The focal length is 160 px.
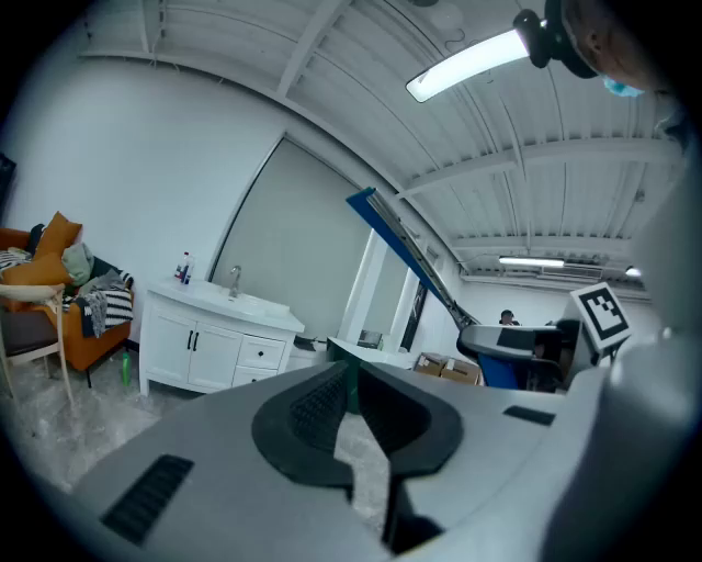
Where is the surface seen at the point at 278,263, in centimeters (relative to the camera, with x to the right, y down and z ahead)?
(-78.4, -18.5, 168.4)

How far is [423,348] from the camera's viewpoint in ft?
10.910

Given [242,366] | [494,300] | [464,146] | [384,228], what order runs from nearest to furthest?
[384,228] → [242,366] → [464,146] → [494,300]

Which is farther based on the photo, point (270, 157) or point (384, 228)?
point (270, 157)

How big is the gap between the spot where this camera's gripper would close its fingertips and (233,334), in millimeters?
1154

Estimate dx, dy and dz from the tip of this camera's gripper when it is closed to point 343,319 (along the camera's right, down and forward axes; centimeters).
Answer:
(-10.9, 47.6, 211.4)

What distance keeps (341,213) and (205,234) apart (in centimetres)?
154.2

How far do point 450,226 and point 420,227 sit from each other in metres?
0.725

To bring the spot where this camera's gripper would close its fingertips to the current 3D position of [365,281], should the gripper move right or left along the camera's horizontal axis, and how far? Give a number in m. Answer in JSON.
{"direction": "right", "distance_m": 0.184}

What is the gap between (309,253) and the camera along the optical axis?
6.169 feet

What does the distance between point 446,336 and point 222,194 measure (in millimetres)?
5147

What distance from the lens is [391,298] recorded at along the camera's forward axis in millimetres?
2782

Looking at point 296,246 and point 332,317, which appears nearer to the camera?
point 296,246

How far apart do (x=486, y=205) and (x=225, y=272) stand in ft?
11.699

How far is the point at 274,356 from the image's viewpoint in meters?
1.076

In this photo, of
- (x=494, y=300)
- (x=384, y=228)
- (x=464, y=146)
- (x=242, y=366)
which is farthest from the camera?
(x=494, y=300)

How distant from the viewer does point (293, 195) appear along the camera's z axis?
168.6cm

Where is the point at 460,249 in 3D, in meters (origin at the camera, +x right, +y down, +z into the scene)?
(2.355, -0.684, 3.183)

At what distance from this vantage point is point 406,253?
12.4cm

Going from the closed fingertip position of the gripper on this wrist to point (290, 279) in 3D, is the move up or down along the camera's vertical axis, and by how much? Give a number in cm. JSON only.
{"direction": "up", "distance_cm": 7.5}

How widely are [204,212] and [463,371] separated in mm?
4045

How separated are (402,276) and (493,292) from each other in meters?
2.941

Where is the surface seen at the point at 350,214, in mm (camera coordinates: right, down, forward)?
(-11, -902, 2146)

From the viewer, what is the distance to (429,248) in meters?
3.317

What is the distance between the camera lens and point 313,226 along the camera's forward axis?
1867 mm

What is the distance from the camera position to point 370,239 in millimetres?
2356

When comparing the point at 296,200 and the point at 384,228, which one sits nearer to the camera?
the point at 384,228
